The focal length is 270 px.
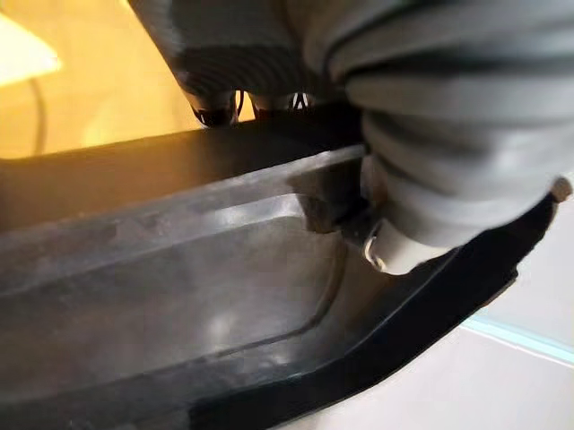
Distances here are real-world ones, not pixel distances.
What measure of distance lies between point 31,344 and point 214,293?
0.226 feet

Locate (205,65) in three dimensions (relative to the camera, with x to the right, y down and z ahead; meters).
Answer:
(-0.023, -0.041, 0.070)

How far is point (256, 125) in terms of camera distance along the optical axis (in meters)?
0.071

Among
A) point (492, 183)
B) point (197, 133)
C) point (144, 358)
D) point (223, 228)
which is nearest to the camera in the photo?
point (492, 183)

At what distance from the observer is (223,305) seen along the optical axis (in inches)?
4.62

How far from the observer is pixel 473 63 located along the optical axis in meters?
0.036

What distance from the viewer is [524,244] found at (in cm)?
10.1

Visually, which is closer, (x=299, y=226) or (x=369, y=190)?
(x=369, y=190)

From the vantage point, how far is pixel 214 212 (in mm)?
87

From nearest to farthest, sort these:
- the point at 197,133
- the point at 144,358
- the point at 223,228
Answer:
the point at 197,133 → the point at 223,228 → the point at 144,358

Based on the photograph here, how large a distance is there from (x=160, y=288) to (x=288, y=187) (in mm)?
62

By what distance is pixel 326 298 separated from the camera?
13.3 centimetres

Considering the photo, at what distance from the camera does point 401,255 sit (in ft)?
0.230

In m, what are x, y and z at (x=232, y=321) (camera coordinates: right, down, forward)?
(-0.029, 0.045, 0.125)

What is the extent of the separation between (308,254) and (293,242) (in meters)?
0.011

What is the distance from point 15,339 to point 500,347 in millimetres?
717

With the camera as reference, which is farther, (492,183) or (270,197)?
(270,197)

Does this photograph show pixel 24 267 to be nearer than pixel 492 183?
No

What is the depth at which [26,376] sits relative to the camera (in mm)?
108

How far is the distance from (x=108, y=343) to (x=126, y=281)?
3.7cm

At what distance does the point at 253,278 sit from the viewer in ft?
0.365

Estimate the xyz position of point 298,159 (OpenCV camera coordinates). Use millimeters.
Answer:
(1, -15, 61)

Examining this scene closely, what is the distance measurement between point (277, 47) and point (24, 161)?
2.45 inches
